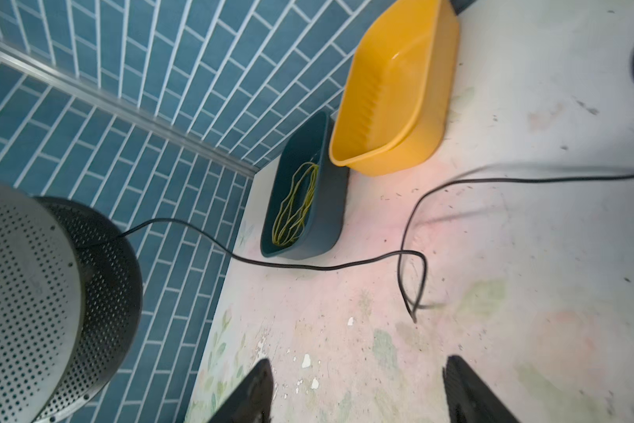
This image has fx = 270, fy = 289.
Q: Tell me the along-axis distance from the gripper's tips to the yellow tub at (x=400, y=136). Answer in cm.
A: Around 22.6 centimeters
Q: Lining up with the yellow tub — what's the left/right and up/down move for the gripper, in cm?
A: Right 5.1 centimeters and up 3.4 centimeters
